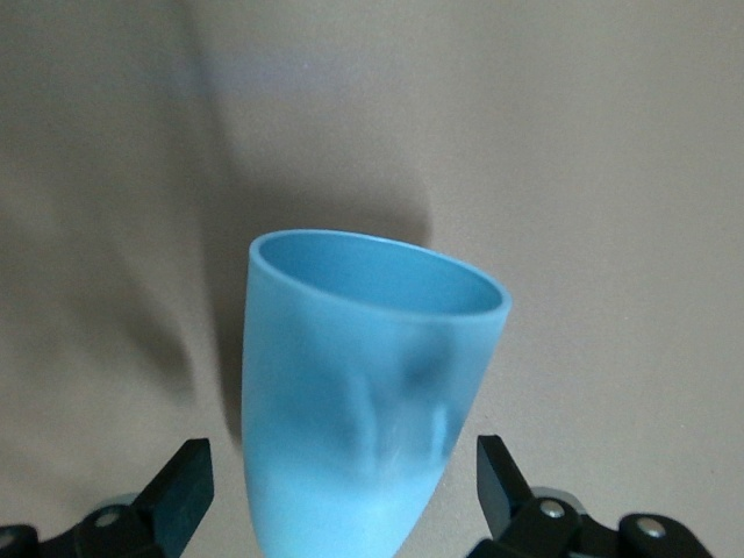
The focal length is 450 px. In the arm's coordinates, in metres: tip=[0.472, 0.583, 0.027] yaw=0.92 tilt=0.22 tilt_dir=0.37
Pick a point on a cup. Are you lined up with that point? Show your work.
Cup: pixel (366, 384)
Where the gripper would land: (345, 444)
Error right in the image ≈ 0.000 m
Error up in the image ≈ 0.046 m
Image right, in the arm's axes = (cos(yaw), sin(yaw)) = (cos(0.92), sin(0.92)) = (0.606, 0.796)
Image up, in the arm's axes = (-sin(yaw), cos(yaw)) = (-0.796, 0.606)
Move = error right × image right + error up × image up = 0.000 × (0.606, 0.796) + 0.046 × (-0.796, 0.606) = (-0.037, 0.028) m
New position = tip + move = (0.472, 0.583) + (-0.037, 0.028) = (0.435, 0.611) m
Distance to move = √((-0.037)² + 0.028²) = 0.046 m
Lined up (within 0.02 m)? 0.046 ≥ 0.02, so no
